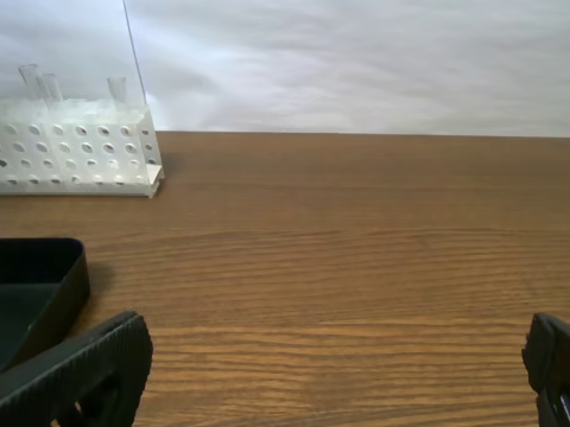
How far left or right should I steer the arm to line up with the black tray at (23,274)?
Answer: Just about 26.6 centimetres left.
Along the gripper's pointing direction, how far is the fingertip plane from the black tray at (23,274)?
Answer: About 15.0 centimetres along the axis.
